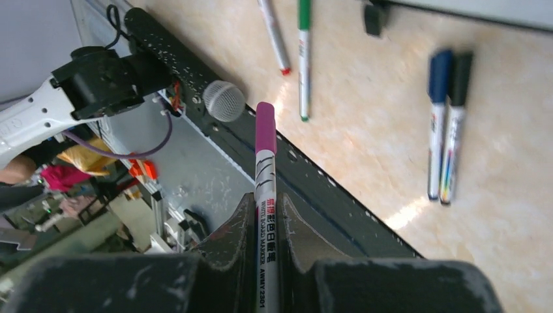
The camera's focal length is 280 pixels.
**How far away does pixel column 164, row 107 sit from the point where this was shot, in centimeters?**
53.7 centimeters.

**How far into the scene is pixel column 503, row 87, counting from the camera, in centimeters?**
19.9 centimeters.

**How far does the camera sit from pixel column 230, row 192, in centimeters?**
54.1 centimeters.

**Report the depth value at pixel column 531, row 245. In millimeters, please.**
243 millimeters.

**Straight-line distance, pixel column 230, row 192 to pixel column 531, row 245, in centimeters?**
43.0 centimeters.

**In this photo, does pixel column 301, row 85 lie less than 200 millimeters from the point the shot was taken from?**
No.

